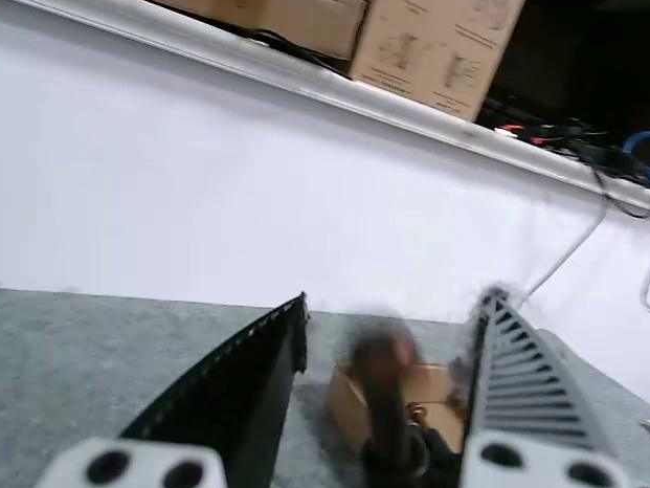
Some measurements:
the spot at pixel (227, 352) camera range: 11 cm
est. distance the spot at pixel (6, 323) to the spot at pixel (227, 352): 34 cm
the spot at pixel (6, 323) vs the spot at pixel (204, 235) closest: the spot at pixel (6, 323)
depth of the spot at pixel (58, 45): 36 cm
sensor-to-spot at pixel (559, 51) distance: 77 cm
true distance the spot at pixel (27, 469) to the spot at pixel (556, 428): 28 cm
